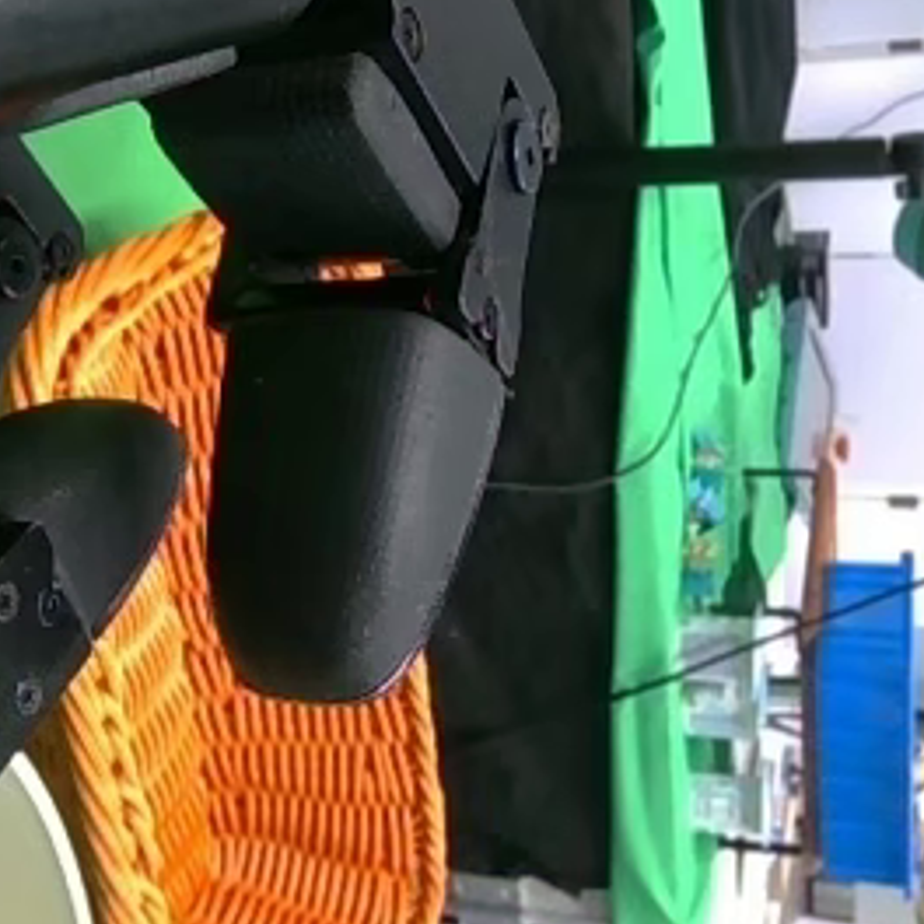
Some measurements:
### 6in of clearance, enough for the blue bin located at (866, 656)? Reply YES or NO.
YES

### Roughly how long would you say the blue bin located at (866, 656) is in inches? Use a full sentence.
Judging from the image, the blue bin located at (866, 656) is about 10.2in long.

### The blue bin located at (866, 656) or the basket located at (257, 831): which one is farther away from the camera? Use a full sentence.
Of the blue bin located at (866, 656) and the basket located at (257, 831), the one with the larger depth is the blue bin.

